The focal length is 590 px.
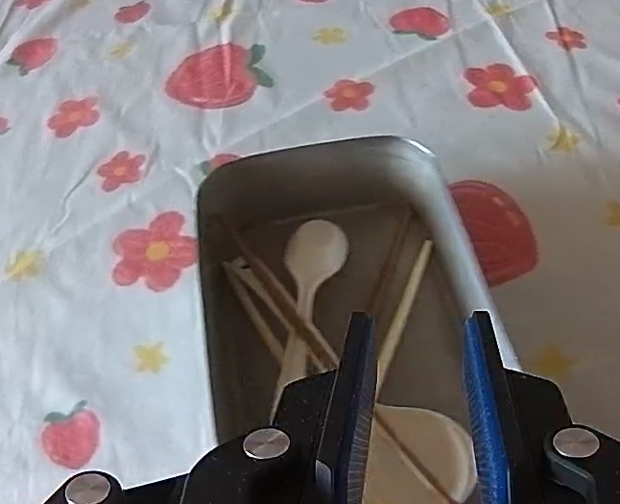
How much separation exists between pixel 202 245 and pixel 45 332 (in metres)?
0.114

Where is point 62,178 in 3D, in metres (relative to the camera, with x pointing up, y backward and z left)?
(0.046, -0.379, 0.171)

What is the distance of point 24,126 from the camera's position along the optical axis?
1.365ft

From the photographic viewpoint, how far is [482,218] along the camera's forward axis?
1.089 ft

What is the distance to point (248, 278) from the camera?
0.319m

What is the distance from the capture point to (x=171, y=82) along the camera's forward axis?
429 mm

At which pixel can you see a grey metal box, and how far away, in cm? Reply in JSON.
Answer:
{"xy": [318, 160], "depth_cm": 30.7}

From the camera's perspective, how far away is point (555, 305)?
29.4 centimetres

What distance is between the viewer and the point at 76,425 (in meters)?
0.277

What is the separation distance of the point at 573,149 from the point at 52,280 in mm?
340

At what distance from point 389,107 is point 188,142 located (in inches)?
5.48

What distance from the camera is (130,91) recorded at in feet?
1.402

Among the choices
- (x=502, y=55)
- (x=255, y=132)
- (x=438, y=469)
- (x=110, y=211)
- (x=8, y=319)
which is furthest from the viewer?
(x=502, y=55)

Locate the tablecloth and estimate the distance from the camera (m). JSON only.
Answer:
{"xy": [423, 12], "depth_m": 0.463}

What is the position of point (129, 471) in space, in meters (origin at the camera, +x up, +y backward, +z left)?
(-0.106, -0.262, 0.090)

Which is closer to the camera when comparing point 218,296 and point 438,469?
point 438,469

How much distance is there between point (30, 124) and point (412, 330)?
0.326m

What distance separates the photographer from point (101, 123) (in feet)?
1.342

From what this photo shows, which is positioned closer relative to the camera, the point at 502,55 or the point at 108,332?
the point at 108,332
